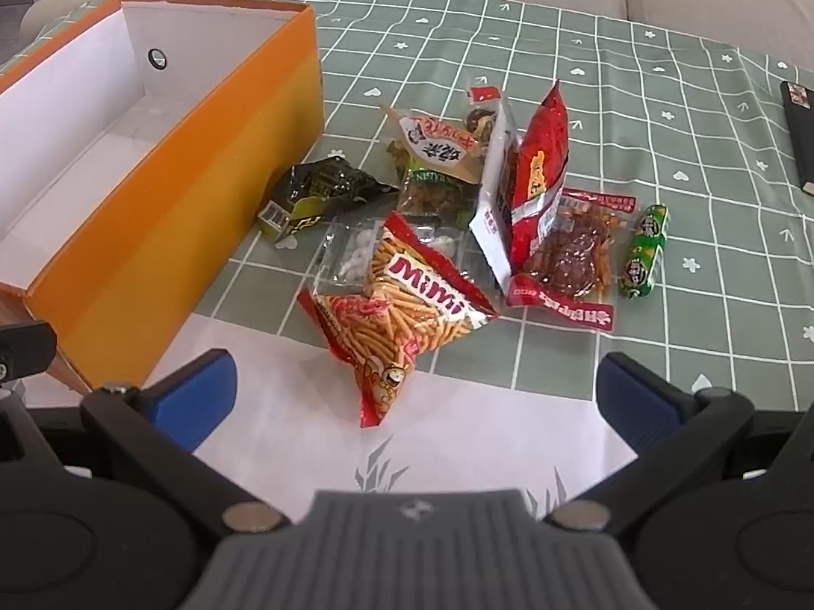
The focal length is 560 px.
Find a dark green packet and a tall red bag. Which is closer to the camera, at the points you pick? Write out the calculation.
Dark green packet: pixel (315, 195), depth ≈ 38.9 cm
Tall red bag: pixel (539, 161), depth ≈ 34.2 cm
Comparison: 34.2 < 38.9
Closer: tall red bag
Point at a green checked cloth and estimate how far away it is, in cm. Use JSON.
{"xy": [688, 124], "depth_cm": 50.0}
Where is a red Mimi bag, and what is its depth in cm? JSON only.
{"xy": [405, 310], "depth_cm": 28.5}
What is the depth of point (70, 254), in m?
0.226
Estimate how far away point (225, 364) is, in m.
0.123
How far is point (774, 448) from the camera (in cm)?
7.4
